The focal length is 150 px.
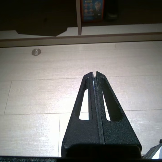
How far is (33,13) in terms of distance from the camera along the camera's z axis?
0.976 meters

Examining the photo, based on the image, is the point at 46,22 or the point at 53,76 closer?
the point at 53,76

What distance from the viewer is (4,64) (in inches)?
34.54

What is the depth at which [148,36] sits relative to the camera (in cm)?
88.5

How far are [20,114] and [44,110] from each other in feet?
0.393

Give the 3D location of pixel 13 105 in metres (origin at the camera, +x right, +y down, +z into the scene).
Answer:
(-0.352, 0.129, 0.751)

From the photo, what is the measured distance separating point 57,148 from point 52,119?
13.4cm

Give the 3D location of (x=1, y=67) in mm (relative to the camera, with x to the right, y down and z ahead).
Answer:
(-476, -80, 869)

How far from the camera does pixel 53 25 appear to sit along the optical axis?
0.919 meters

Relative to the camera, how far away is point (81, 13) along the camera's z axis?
2.838ft

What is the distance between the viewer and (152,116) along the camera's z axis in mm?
699

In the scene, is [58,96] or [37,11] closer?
[58,96]

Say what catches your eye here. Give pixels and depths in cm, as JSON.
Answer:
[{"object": "shoe shelf", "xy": [139, 28], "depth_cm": 88.1}]

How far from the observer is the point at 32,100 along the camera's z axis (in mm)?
759

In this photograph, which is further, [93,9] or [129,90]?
[93,9]

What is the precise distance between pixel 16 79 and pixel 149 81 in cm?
74.0

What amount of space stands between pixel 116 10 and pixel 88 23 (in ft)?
0.603

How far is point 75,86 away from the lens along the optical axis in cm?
78.8
